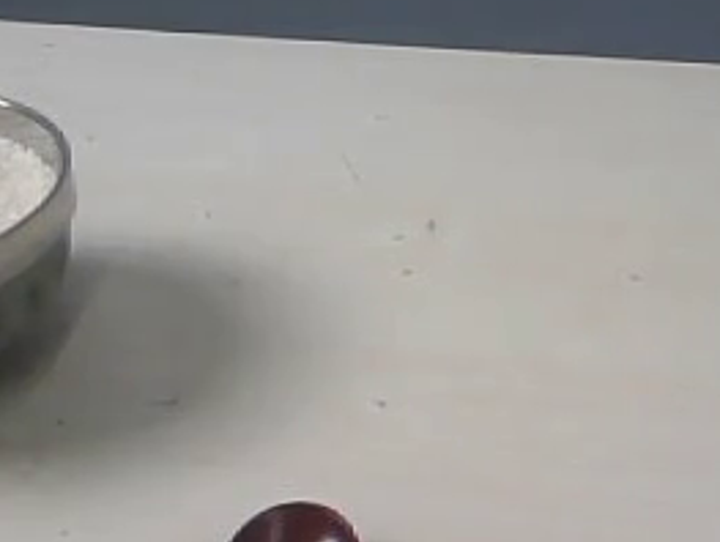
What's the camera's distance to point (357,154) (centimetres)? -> 59.0
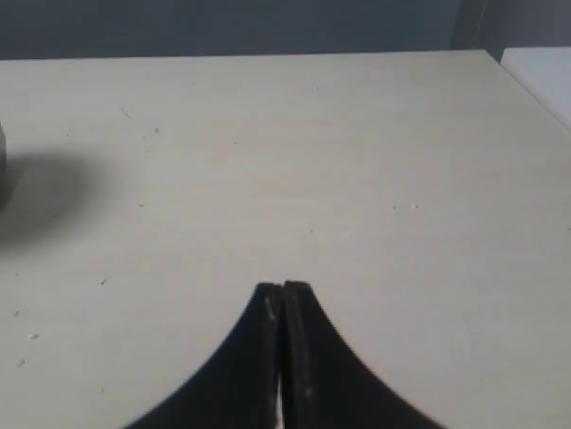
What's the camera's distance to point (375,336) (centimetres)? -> 31.6
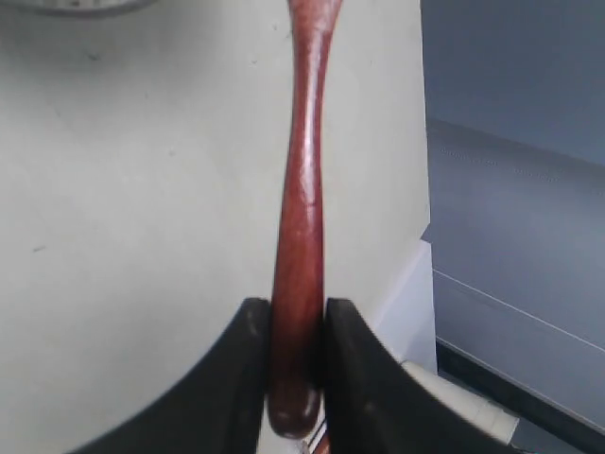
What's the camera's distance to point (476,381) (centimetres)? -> 208.2
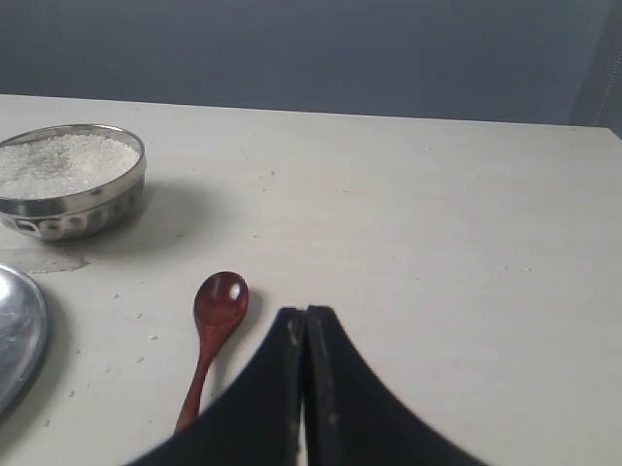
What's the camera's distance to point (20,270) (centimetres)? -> 39.1
